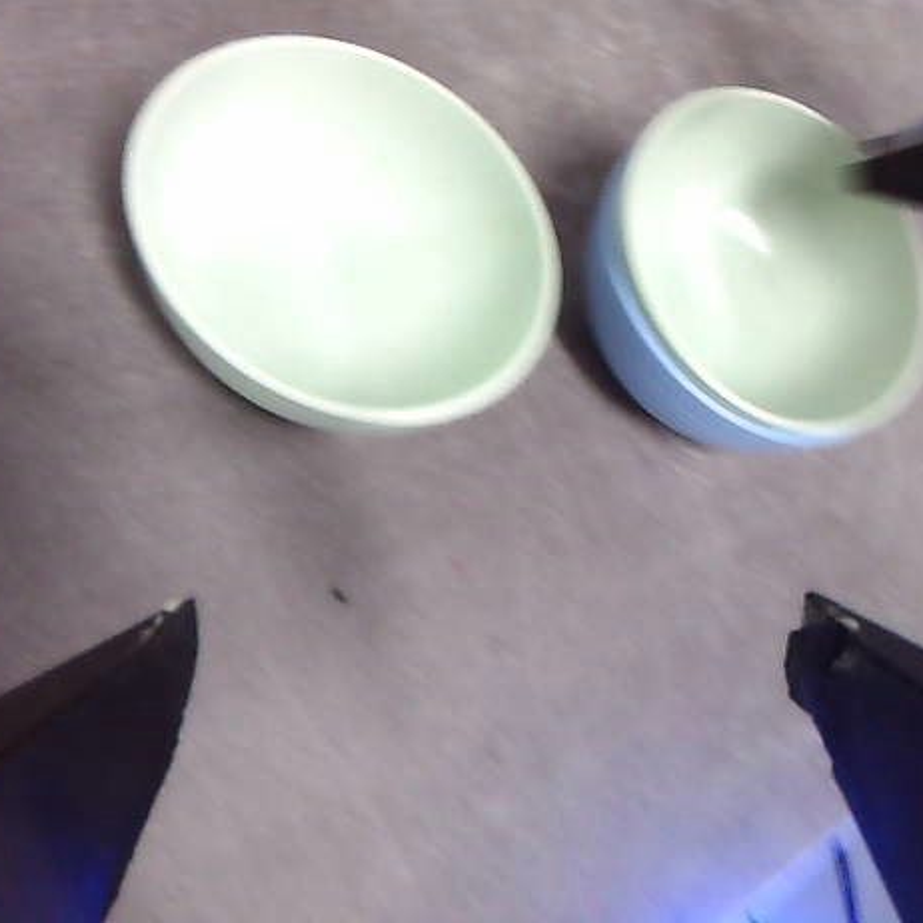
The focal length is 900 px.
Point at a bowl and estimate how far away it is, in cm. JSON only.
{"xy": [344, 238], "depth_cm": 34.6}
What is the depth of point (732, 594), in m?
0.369
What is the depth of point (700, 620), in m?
0.357
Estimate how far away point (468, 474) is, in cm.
33.9
